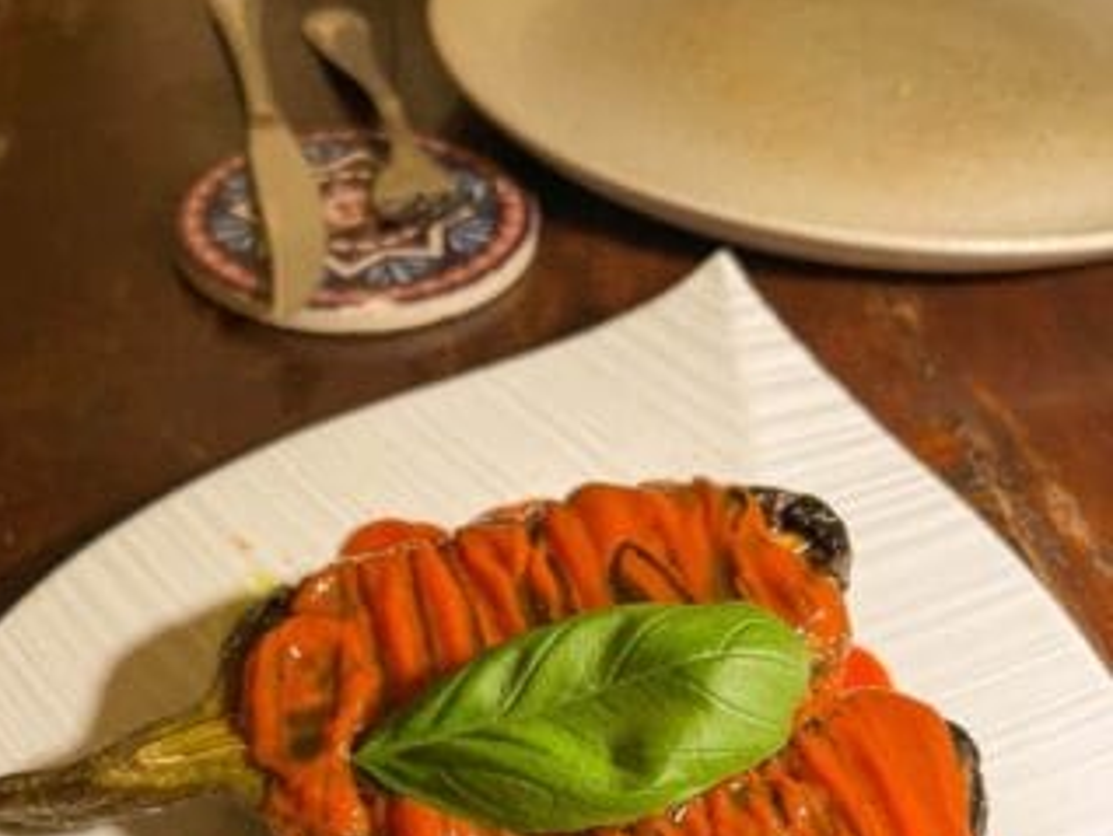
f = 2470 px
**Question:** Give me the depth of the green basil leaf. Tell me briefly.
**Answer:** Looks like 427 mm.

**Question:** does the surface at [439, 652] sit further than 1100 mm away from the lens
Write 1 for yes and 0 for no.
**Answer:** 0

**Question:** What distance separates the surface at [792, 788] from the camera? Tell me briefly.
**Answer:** About 443 mm from the camera.

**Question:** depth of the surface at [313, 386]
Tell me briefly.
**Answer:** Roughly 637 mm from the viewpoint.

